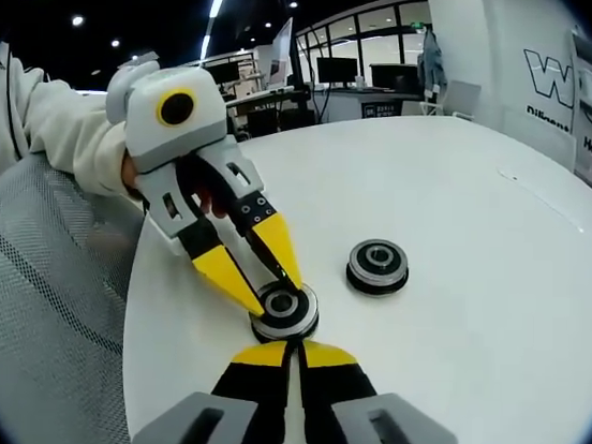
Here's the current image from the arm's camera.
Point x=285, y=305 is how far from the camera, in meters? around 0.123 m
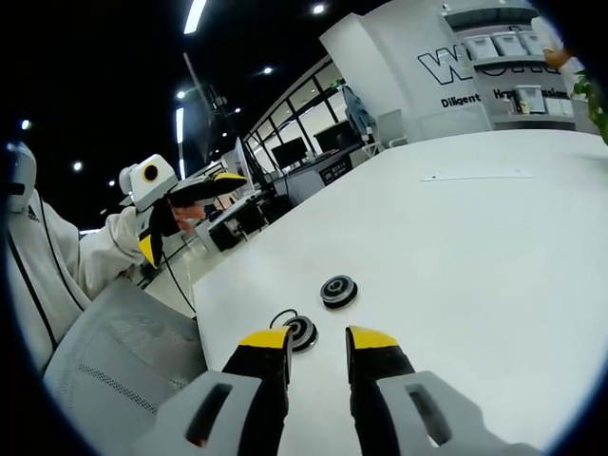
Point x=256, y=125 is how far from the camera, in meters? around 4.610 m
